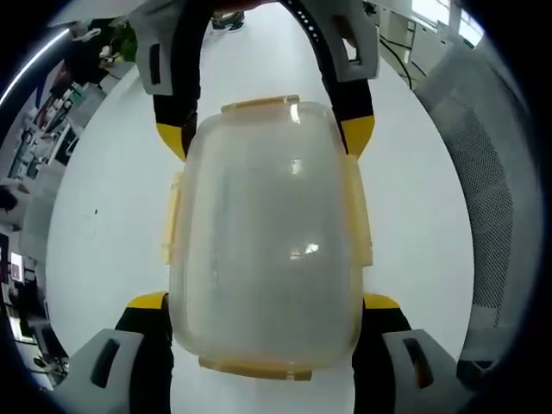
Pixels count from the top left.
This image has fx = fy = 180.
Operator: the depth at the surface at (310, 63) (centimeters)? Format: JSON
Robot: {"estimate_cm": 24.7}
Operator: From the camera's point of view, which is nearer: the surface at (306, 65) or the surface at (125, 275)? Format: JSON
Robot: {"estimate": "surface at (125, 275)"}
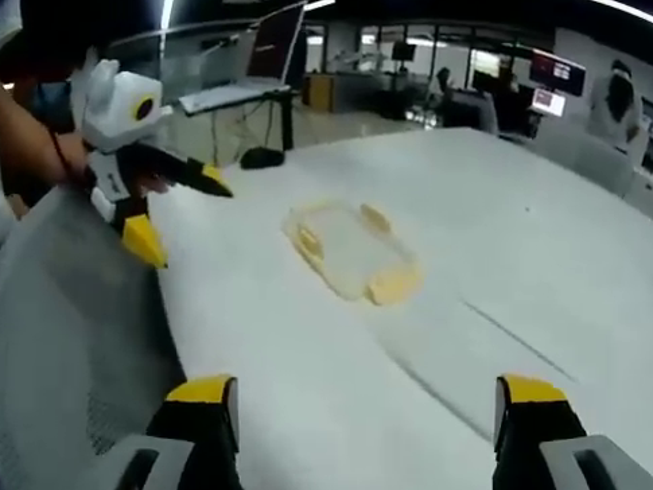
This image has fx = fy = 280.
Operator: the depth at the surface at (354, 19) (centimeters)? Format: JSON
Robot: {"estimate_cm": 409.5}
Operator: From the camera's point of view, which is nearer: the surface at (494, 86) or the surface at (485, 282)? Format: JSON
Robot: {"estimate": "surface at (485, 282)"}
